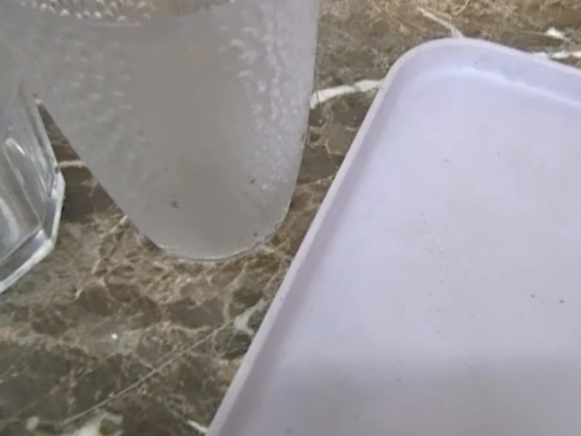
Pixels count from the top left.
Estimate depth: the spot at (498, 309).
19cm

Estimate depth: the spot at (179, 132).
14cm

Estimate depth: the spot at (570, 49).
26cm

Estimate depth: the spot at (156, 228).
19cm

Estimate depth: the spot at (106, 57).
12cm

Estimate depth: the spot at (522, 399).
17cm

